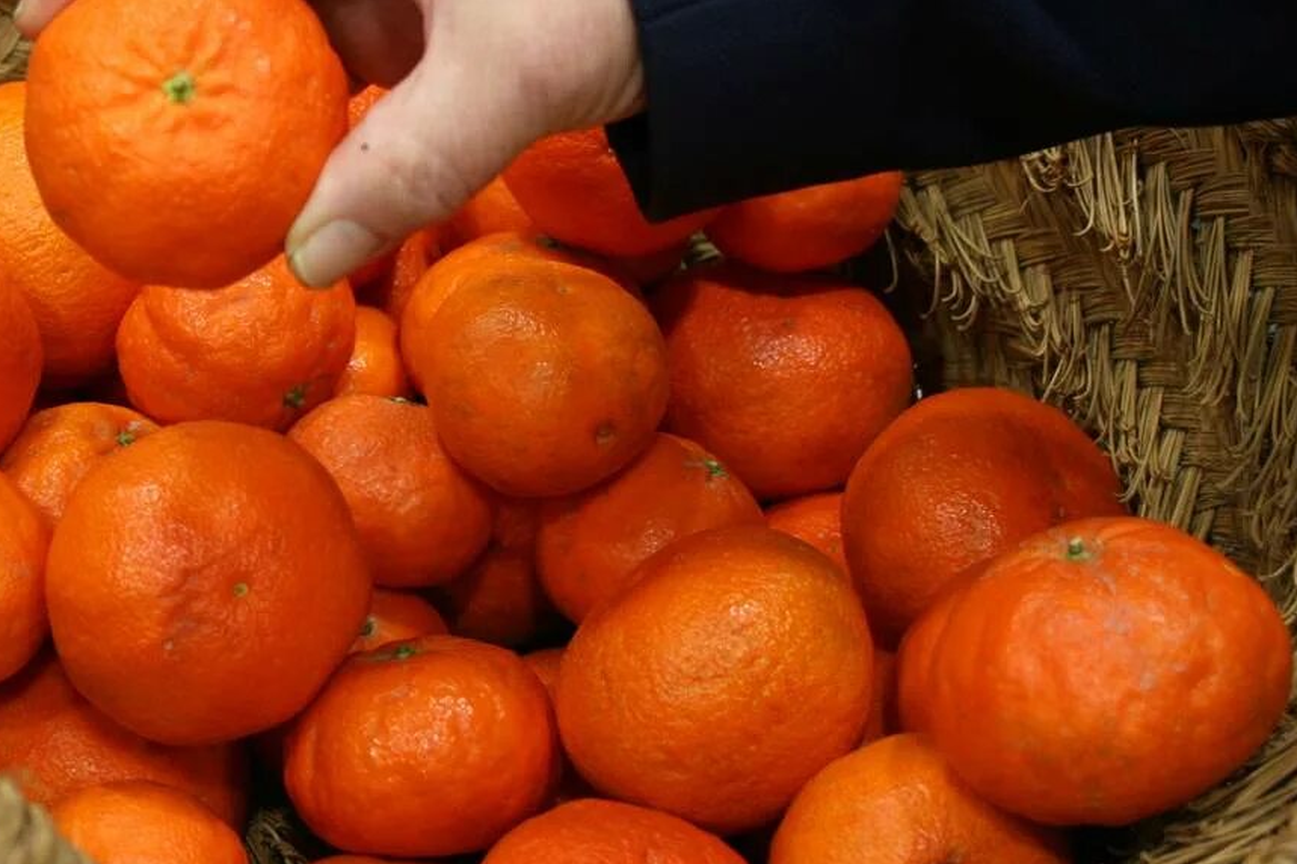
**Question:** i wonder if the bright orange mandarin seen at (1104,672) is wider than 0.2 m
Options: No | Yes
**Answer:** No

